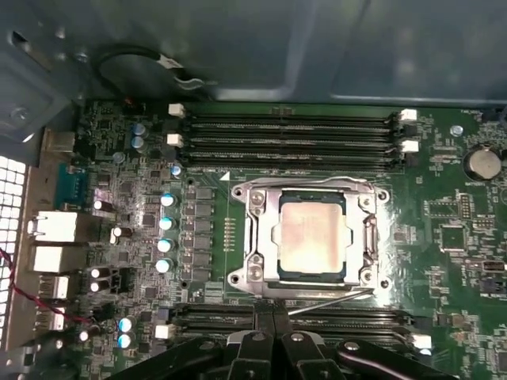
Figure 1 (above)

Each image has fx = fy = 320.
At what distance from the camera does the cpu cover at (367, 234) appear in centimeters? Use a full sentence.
The cpu cover at (367, 234) lies at roughly 19.6 cm from the camera.
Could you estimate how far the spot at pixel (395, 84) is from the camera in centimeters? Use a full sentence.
Measured from the camera, the spot at pixel (395, 84) is 19.1 cm away.
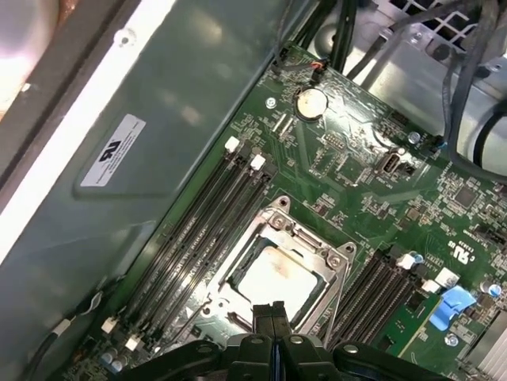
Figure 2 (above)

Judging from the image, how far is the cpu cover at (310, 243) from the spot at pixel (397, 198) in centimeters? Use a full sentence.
Measured in 3D, the distance from the cpu cover at (310, 243) to the spot at pixel (397, 198) is 6.8 cm.
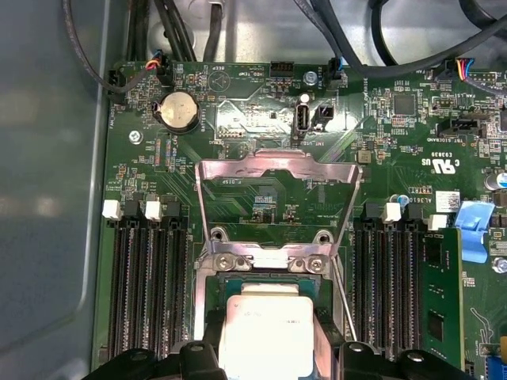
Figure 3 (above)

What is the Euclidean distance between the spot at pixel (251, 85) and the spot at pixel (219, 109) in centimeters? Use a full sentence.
The distance from the spot at pixel (251, 85) to the spot at pixel (219, 109) is 2.2 cm.
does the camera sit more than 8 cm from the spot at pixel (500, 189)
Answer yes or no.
Yes.
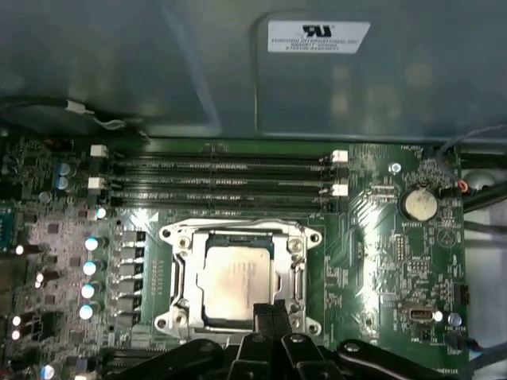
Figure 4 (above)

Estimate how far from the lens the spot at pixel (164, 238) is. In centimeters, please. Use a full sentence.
Judging by eye, the spot at pixel (164, 238) is 20.0 cm from the camera.
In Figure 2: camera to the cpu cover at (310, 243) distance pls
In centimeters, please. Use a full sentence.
The distance between the lens and the cpu cover at (310, 243) is 21.3 cm.
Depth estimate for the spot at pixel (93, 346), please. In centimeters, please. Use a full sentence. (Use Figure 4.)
The distance from the camera to the spot at pixel (93, 346) is 19.4 cm.
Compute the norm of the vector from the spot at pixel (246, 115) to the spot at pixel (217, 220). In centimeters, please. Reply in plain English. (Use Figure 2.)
Straight-line distance, the spot at pixel (246, 115) to the spot at pixel (217, 220): 7.6 cm.
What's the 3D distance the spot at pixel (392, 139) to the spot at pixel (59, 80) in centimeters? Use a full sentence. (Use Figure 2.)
The spot at pixel (392, 139) and the spot at pixel (59, 80) are 20.2 cm apart.
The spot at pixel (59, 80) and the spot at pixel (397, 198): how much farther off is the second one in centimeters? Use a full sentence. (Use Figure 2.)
How much farther the spot at pixel (397, 198) is than the spot at pixel (59, 80) from the camera: 14.3 cm.
